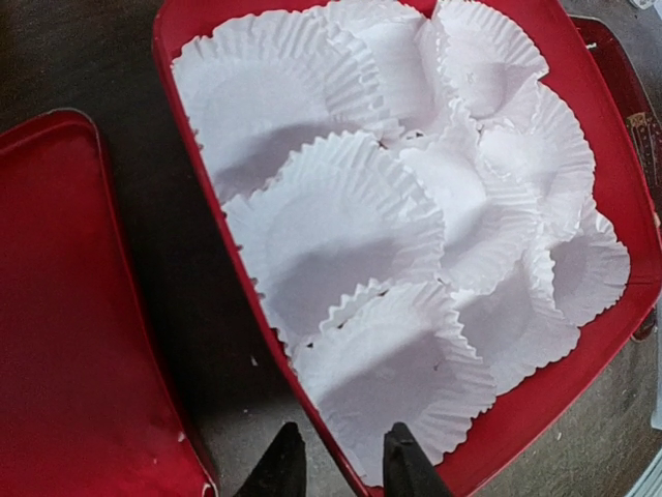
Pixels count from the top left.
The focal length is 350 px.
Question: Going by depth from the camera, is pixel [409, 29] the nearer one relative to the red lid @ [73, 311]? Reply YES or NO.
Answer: NO

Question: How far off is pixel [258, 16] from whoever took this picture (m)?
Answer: 0.109

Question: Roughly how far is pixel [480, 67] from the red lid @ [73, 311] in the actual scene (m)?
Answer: 0.213

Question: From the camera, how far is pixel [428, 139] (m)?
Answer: 0.131

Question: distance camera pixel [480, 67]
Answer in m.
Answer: 0.145

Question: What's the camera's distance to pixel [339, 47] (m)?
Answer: 0.118

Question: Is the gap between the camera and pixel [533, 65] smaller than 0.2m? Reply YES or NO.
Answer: YES

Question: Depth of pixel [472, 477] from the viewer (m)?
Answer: 0.097

